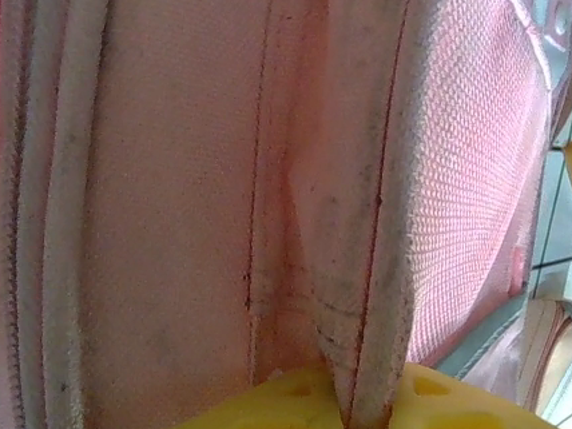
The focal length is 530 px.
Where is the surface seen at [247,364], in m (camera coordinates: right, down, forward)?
(-0.007, 0.027, 0.097)

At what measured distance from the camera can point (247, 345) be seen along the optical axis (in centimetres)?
9.7

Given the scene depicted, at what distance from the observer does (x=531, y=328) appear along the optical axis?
1.373ft

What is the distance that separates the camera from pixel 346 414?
0.074 metres

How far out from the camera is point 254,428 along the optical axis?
0.236 ft

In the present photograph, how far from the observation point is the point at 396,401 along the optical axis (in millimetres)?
75

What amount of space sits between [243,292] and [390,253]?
0.033 meters

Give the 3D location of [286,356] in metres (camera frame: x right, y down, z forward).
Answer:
(0.000, 0.025, 0.096)

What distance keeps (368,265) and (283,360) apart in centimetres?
3.2

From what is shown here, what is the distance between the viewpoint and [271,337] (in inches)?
3.83

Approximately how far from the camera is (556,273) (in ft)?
1.501

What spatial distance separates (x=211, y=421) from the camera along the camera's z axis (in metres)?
0.072

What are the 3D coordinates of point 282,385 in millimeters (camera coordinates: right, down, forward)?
(0, 26, 82)

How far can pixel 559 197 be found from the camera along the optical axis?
0.421m
